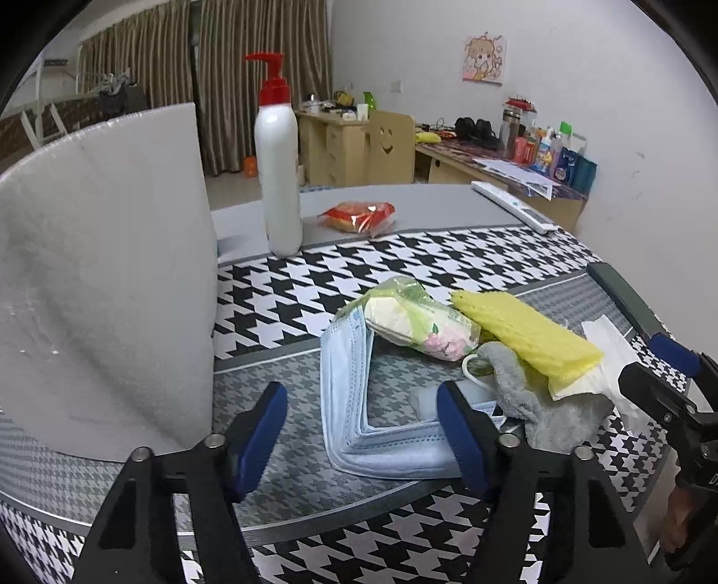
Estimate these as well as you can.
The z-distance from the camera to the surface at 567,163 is 0.713 meters.
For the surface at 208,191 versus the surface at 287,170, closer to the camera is the surface at 287,170.
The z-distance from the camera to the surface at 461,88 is 1.069 meters.
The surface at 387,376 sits 0.173 meters from the camera.
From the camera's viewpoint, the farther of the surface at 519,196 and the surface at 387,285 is the surface at 519,196.
